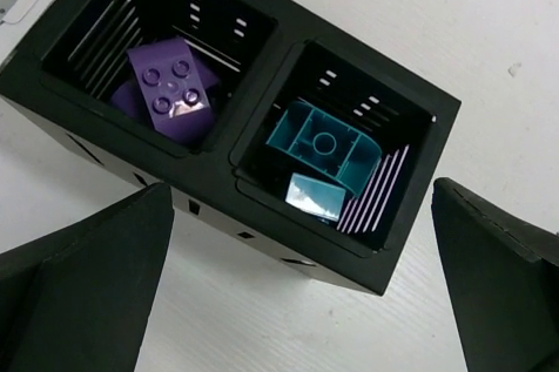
Only counting the approach direction, the purple lego @ 166,69 is forward of the fingertip plane by 11 cm.
To line up with the purple lego @ 166,69, the gripper must shift left.
